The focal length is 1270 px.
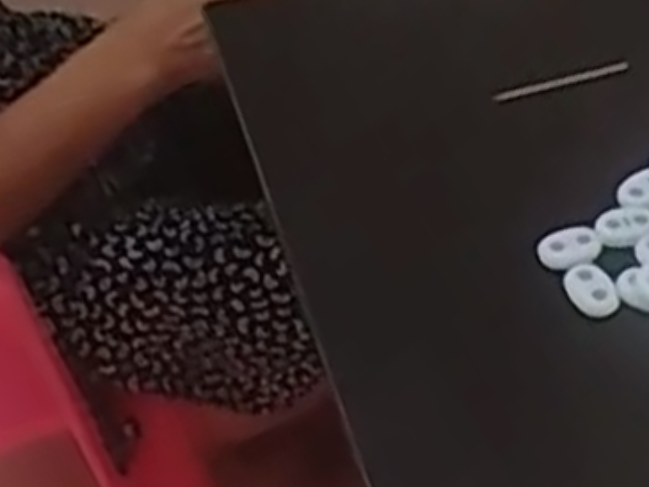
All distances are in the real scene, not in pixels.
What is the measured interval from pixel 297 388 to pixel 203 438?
8.5cm

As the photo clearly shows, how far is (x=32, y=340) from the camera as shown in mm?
909

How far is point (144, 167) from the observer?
1078 millimetres

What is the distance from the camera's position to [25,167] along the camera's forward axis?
2.681ft

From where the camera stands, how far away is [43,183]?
0.83 m

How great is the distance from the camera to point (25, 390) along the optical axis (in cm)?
94.8

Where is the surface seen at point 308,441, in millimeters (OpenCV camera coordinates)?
(-13, 183, 1185)

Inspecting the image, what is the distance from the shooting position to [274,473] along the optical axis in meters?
1.19

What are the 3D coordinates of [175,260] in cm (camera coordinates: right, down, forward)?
(-10.7, 1.3, 95.5)

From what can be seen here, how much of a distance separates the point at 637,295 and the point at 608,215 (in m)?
0.04

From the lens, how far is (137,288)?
94.7 cm

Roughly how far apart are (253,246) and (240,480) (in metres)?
0.31

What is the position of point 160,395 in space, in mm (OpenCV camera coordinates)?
(-123, 117, 1001)

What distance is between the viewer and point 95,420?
0.99 metres

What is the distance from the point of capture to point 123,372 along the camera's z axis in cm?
97.2
